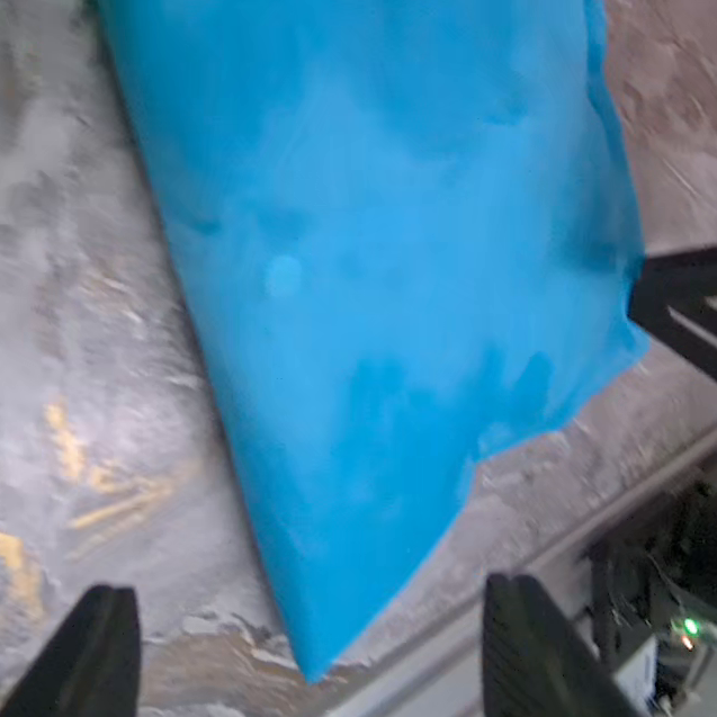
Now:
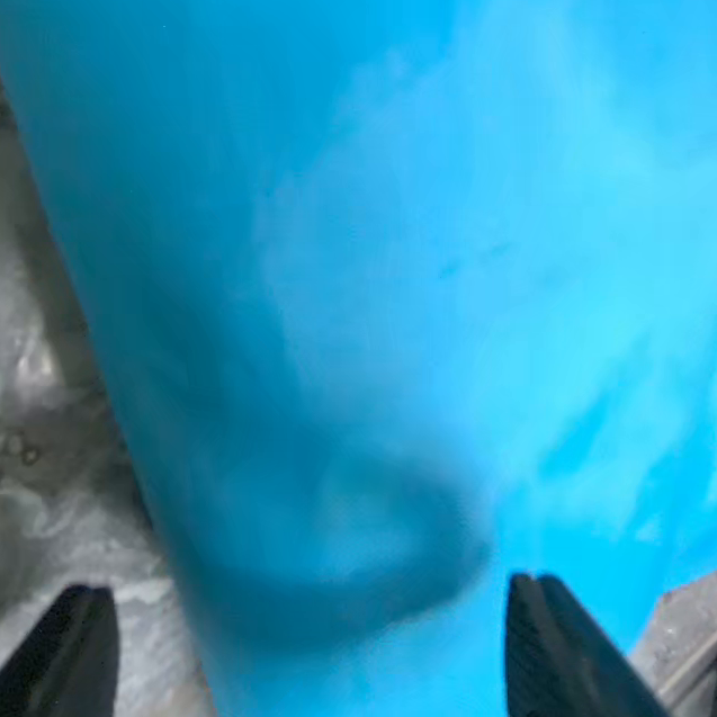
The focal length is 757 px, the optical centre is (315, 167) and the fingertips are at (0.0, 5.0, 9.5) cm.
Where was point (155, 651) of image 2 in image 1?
[195, 416]
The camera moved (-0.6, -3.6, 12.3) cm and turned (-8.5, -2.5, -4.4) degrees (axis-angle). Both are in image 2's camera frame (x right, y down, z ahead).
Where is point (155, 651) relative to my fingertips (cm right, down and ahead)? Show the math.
Match in image 1: (195, 416)
Lens distortion: small
With the camera's turn undone = (195, 416) rotated by (8.5, 2.5, 4.4) degrees = (219, 287)
Parallax in y = 287 - 651 = -364 px
Pixels from centre = 287 - 167 = 120 px
Depth = (focal length * move down - pixels from centre * move ahead) / parallax = (757 * (-3.6) - 120 * 12.3) / (-364) = (-2725.2 - 1476) / (-364) = -4201.2 / (-364) = 11.5 cm
Right of the camera ~ -2.4 cm
Down from the camera ~ 6.9 cm
From the fingertips = (right, down, depth) - fingertips = (-2.4, 6.9, 11.5) - (0.0, 5.0, 9.5) = (-2.4, 1.9, 2.0) cm
If I closed now, would that point be between the fingertips? no
